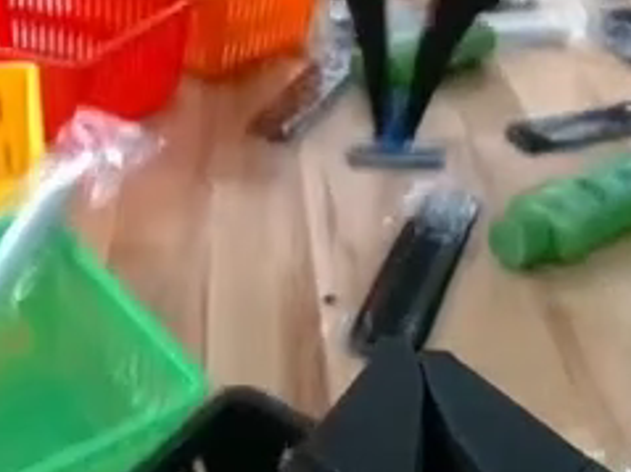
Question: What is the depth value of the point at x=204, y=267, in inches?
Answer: 15.3 in

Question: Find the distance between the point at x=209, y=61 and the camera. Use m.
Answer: 0.541 m

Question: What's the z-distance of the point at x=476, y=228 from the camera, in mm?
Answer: 414 mm

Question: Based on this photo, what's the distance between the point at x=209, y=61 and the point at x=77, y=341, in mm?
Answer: 284 mm

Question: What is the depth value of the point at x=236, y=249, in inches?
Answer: 15.7 in

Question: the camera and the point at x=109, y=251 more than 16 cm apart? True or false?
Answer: true

